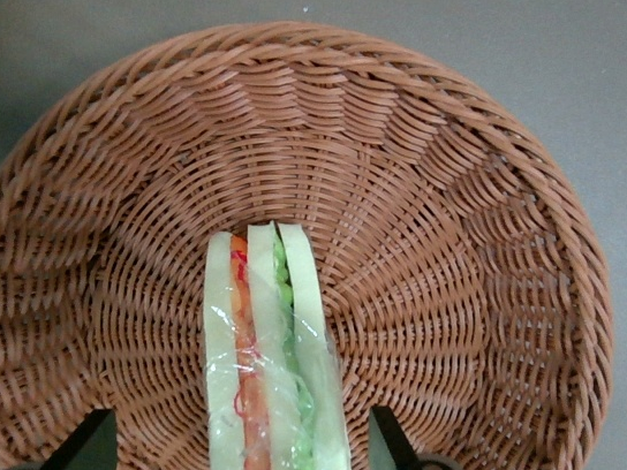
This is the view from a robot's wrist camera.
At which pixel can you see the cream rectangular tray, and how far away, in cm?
The camera can't see the cream rectangular tray from here.
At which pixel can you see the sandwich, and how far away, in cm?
(270, 359), 18.8 cm
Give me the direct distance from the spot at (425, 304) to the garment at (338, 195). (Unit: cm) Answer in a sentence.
I can't see the garment here.
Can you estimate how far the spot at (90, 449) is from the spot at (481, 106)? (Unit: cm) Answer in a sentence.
As the crow flies, the spot at (481, 106) to the spot at (90, 449) is 18.8 cm.
